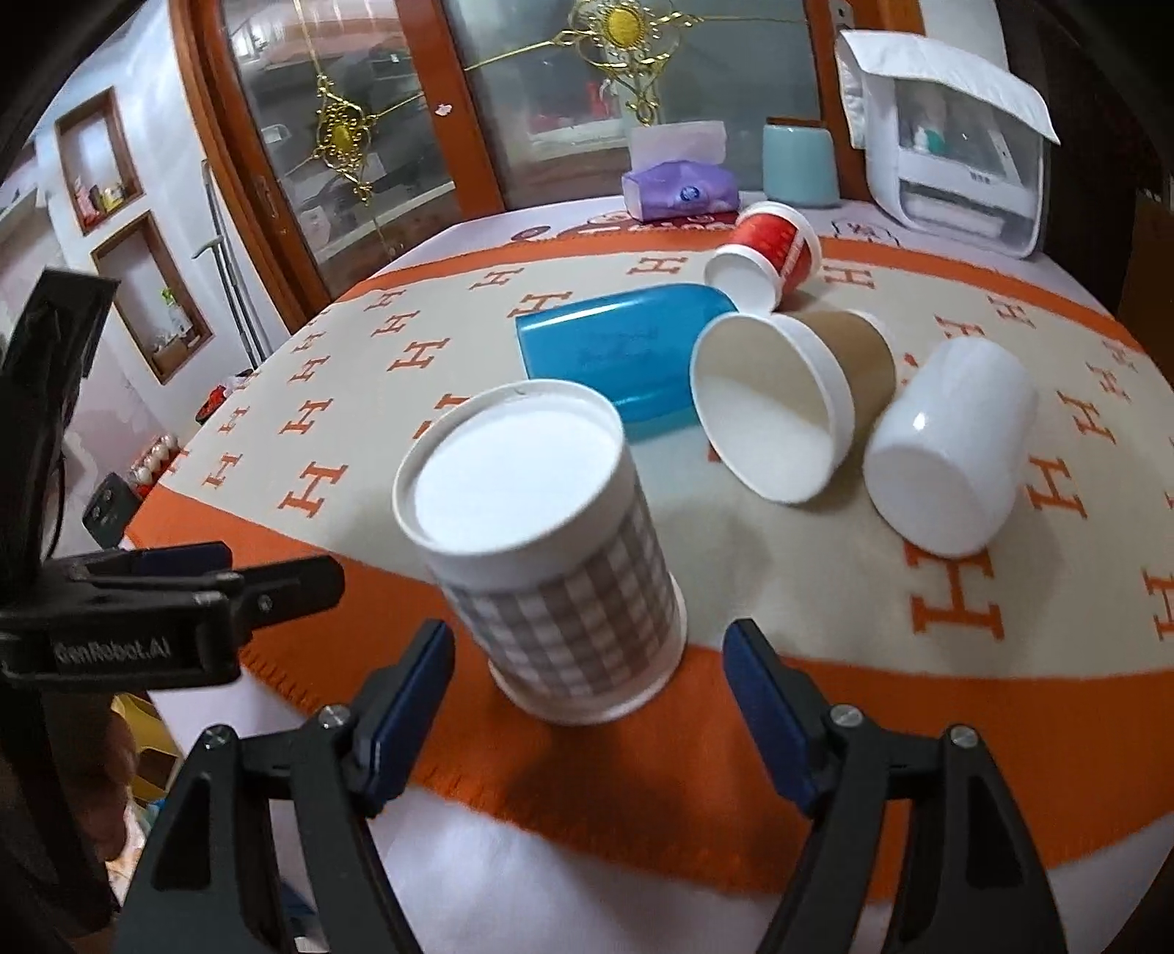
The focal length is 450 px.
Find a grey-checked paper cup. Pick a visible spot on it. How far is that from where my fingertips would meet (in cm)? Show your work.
Where the fingertips would meet: pixel (592, 628), depth ≈ 12.9 cm
Grey-checked paper cup: pixel (557, 565), depth ≈ 8.2 cm
Ahead = object depth − fingertip depth = 8.2 − 12.9 = -4.7 cm
Right of the fingertips ≈ -0.7 cm
Down from the fingertips ≈ -2.5 cm
Total distance = √(ahead² + right² + down²) = √((-4.7)² + (-0.7)² + (-2.5)²) = 5.4 cm
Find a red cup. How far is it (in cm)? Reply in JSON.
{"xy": [771, 249], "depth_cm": 23.1}
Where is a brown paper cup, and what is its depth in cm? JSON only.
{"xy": [793, 396], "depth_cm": 14.0}
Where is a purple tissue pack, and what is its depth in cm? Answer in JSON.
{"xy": [678, 187], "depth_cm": 44.0}
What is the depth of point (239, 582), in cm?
9.3
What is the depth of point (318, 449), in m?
0.277
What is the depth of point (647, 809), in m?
0.109
